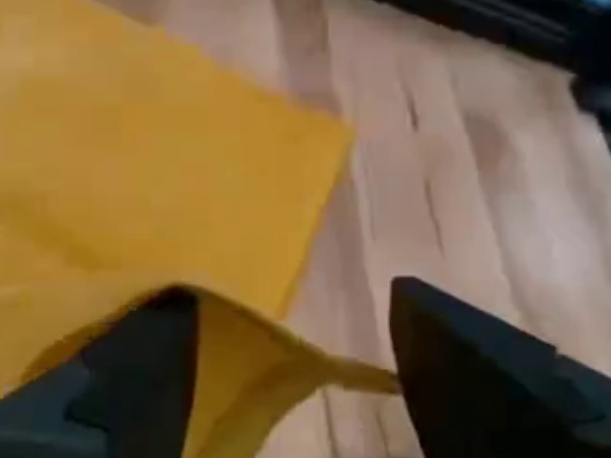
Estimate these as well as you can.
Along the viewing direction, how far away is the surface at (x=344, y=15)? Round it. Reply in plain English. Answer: It's 36 cm away.
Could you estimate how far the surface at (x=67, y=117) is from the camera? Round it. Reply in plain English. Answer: Around 23 cm.
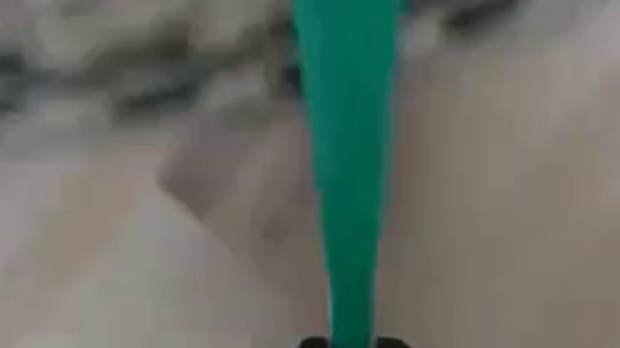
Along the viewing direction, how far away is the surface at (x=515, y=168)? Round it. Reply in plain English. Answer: It's 11 cm away.
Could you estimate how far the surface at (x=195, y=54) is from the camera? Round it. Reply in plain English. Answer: Around 10 cm.
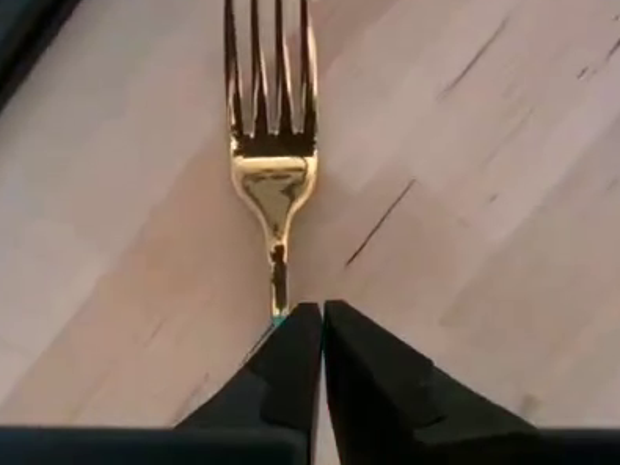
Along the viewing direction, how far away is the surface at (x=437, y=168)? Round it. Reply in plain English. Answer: It's 15 cm away.
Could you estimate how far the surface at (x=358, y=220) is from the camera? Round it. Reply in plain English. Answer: Around 15 cm.
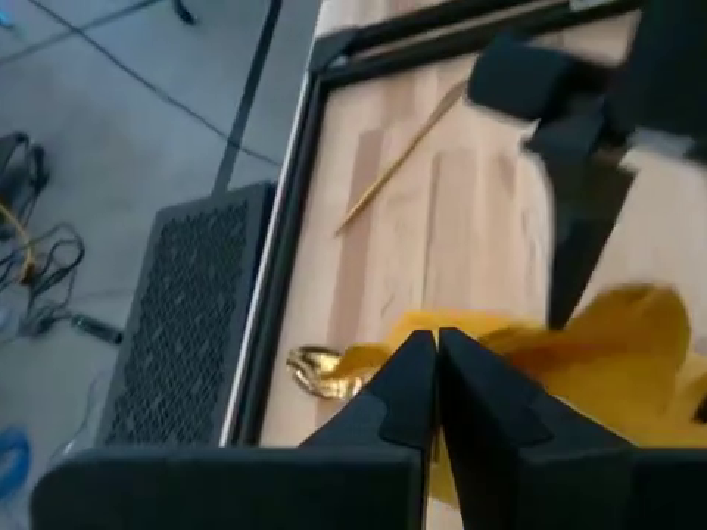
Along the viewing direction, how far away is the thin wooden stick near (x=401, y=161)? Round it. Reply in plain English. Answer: It's 48 cm away.
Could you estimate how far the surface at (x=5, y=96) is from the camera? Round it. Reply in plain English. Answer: Around 322 cm.
